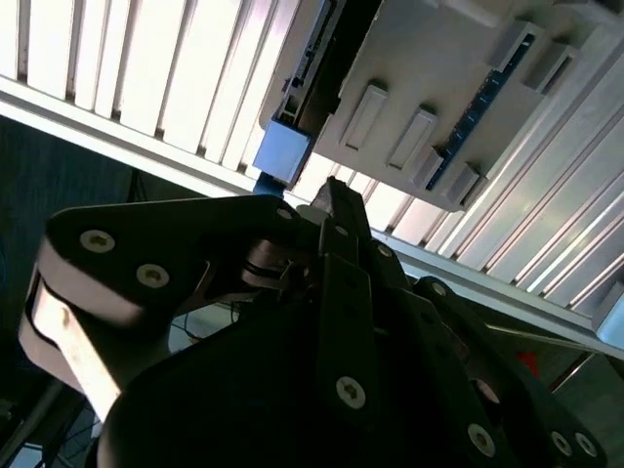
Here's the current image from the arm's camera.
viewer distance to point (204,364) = 6.7 cm
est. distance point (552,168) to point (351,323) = 35.0 cm
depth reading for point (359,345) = 7.8 cm
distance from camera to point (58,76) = 32.5 cm
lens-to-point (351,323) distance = 8.3 cm
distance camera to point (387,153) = 34.2 cm
